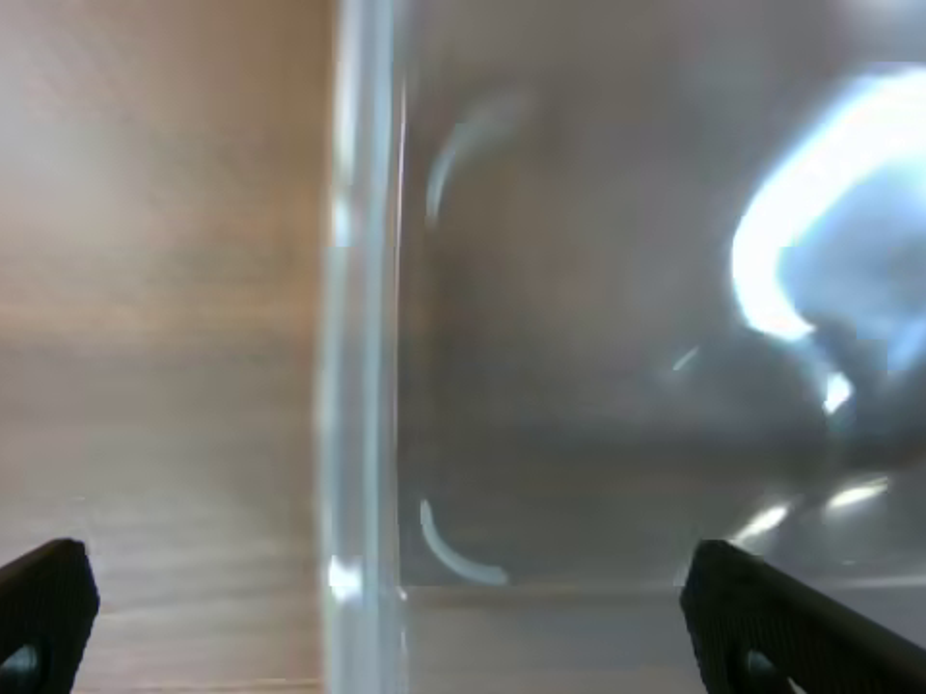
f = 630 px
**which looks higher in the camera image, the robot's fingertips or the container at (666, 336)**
The container at (666, 336) is higher in the camera image.

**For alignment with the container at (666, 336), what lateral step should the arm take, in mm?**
77mm right to line up with the container at (666, 336).

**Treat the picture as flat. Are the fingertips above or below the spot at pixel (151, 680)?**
In the picture, the fingertips are above the spot at pixel (151, 680).

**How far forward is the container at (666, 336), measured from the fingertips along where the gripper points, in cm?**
8.8cm forward.

